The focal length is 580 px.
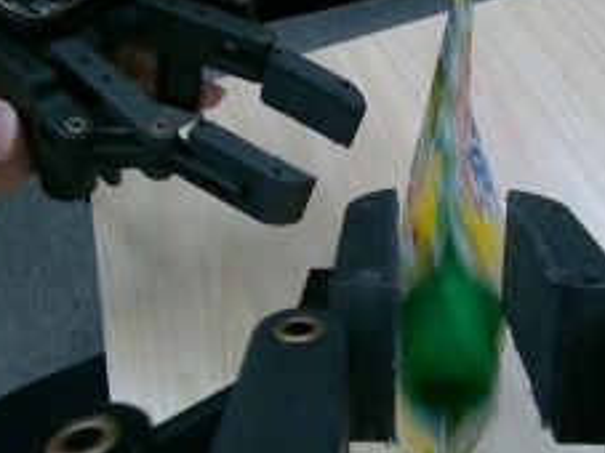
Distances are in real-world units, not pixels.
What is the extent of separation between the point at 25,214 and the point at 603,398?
126.0cm

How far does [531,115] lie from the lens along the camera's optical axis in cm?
35.3

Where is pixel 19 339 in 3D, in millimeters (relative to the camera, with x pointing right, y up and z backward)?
(-460, -186, -1060)

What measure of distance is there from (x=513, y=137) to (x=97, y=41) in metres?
0.245

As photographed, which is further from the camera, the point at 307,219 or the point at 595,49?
the point at 595,49

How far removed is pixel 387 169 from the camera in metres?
0.351

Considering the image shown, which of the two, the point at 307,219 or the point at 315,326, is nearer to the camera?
the point at 315,326

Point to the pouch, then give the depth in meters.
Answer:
(451, 169), 0.098 meters

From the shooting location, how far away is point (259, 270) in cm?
33.0

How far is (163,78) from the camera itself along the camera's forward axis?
23.7 cm

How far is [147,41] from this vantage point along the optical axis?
0.724ft

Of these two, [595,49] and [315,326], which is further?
[595,49]

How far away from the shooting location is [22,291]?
1110 millimetres

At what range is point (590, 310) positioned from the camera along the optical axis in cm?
6.9

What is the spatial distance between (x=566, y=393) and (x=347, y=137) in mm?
156

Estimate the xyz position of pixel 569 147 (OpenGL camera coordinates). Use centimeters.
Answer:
(16.4, 4.8, -33.4)

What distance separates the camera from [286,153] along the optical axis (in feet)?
1.223

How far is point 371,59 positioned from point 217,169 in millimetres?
254
